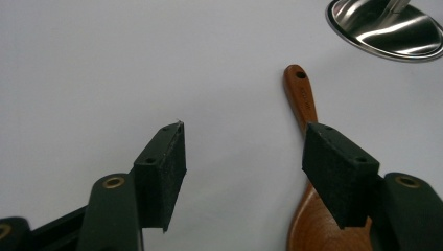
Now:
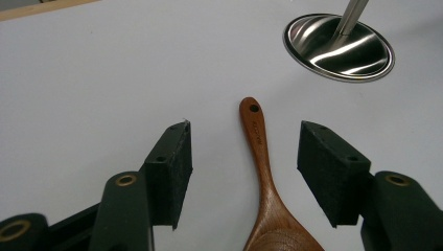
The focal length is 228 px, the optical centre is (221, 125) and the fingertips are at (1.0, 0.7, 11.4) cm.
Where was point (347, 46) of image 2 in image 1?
[398, 25]
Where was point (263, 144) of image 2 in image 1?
[312, 110]
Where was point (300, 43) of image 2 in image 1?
[345, 19]
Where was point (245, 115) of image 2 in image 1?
[291, 81]
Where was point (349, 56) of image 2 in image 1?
[400, 35]
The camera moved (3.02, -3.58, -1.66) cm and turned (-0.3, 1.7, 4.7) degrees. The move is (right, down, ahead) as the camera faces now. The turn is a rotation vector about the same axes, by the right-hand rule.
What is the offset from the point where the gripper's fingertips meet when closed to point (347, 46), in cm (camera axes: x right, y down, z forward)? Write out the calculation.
Same point in image 1: (398, 25)
Lens distortion: small
Corrected for the turn = (398, 25) rotated by (0.3, -1.7, -4.7) degrees = (379, 12)
Parallax in y = 12 - 46 = -34 px
Pixels from centre = 12 - 125 = -113 px
Depth = (focal length * move down - pixels from centre * move ahead) / parallax = (228 * (-3.58) - (-113) * (-1.66)) / (-34) = (-816.24 - 187.58) / (-34) = -1003.82 / (-34) = 29.5 cm
Right of the camera ~ 16.5 cm
Down from the camera ~ -10.3 cm
Offset = (right, down, depth) - fingertips = (16.5, -10.3, 29.5) - (1.0, 0.7, 11.4) = (15.5, -11.0, 18.1) cm
Between the fingers? no
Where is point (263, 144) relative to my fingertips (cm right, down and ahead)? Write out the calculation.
Same point in image 1: (312, 110)
Lens distortion: small
Corrected for the turn = (312, 110) rotated by (0.3, -1.7, -4.7) degrees = (303, 102)
Parallax in y = 102 - 144 = -42 px
Pixels from centre = 102 - 125 = -23 px
Depth = (focal length * move down - pixels from centre * move ahead) / parallax = (228 * (-3.58) - (-23) * (-1.66)) / (-42) = (-816.24 - 38.18) / (-42) = -854.42 / (-42) = 20.3 cm
Right of the camera = (x - centre x) * depth / focal length = (263 - 221) * 20.3 / 228 = 3.7 cm
Down from the camera = (y - centre y) * depth / focal length = (144 - 125) * 20.3 / 228 = 1.7 cm
Offset = (right, down, depth) - fingertips = (3.7, 1.7, 20.3) - (1.0, 0.7, 11.4) = (2.7, 1.0, 8.9) cm
Between the fingers? no
